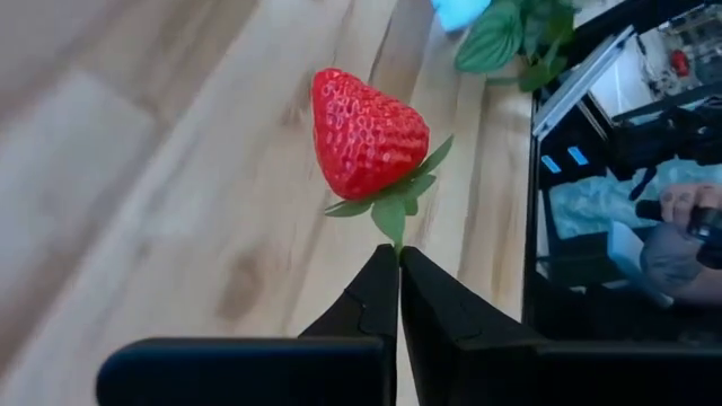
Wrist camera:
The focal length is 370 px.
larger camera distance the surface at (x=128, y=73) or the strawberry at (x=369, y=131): surface at (x=128, y=73)
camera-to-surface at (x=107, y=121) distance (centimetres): 16.3
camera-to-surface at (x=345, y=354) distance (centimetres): 3.4
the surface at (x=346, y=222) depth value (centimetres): 23.5
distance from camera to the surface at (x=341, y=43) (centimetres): 27.1
